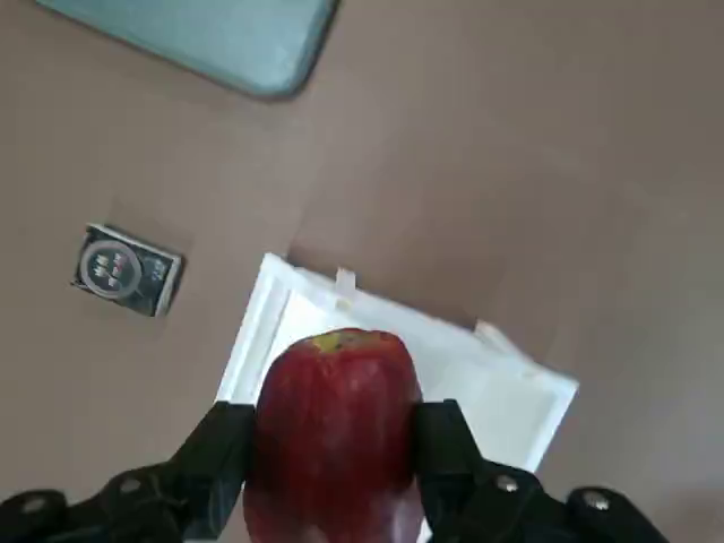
So is point (85,312) further from the camera than 840mm, would you say? -> no
what is distance of point (635,131) to the camera
No need to be exact. -> about 373mm
Looking at this photo, what's the depth of point (522,148)? No need to be exact. -> about 373mm
Along the viewing direction, how far away is point (497,82)? No need to be exact. -> about 363mm
